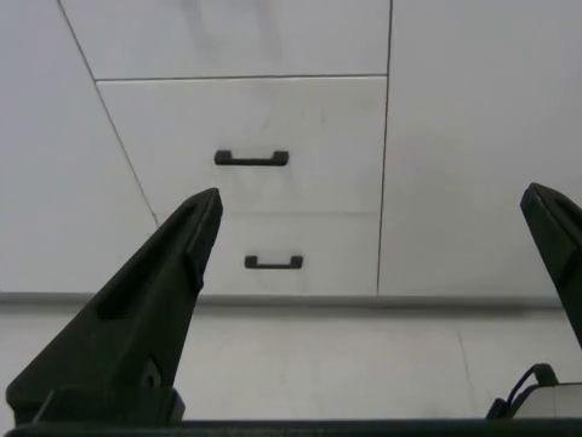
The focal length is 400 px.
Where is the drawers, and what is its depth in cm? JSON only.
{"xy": [251, 145], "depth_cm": 55.7}
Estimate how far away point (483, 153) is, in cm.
55.7
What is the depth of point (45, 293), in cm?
85.4
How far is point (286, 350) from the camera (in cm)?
79.1
